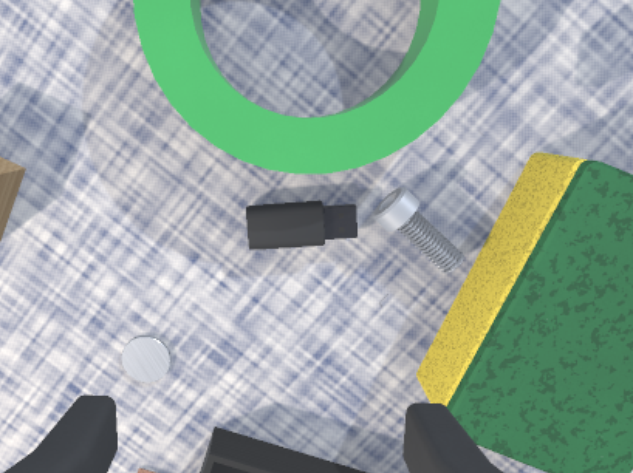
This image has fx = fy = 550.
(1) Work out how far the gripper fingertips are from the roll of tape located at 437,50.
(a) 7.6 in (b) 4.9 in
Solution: b
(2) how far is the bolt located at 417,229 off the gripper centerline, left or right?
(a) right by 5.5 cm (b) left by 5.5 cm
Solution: a
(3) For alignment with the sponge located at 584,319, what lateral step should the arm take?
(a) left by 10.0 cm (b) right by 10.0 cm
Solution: b
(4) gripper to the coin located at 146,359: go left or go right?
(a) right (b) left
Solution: b
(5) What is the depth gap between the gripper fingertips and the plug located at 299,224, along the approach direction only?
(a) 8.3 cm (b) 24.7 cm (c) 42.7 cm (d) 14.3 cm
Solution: a
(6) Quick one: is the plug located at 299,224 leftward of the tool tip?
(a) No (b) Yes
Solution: a
